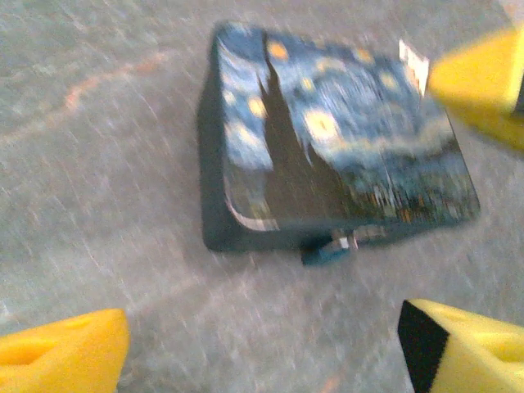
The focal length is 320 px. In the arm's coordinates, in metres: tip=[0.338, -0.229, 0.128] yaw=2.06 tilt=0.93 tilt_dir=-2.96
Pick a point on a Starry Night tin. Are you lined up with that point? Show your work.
Starry Night tin: at (322, 141)
Where the gripper would land, going straight down: (192, 329)
Offset right in the picture ≈ 0.053 m
Offset up in the picture ≈ 0.098 m
Picture right, in the arm's axes = (cos(yaw), sin(yaw)) = (cos(2.06), sin(2.06)) = (-0.470, 0.883)
Picture up, in the arm's axes = (-sin(yaw), cos(yaw)) = (-0.883, -0.470)
Move = offset right × picture right + offset up × picture up = 0.053 × (-0.470, 0.883) + 0.098 × (-0.883, -0.470) = (-0.111, 0.001) m
Target = tip + move = (0.338, -0.229) + (-0.111, 0.001) = (0.227, -0.228) m
Distance to move = √((-0.111)² + 0.001²) = 0.111 m
Lined up (within 0.02 m)? 0.111 ≥ 0.02, so no
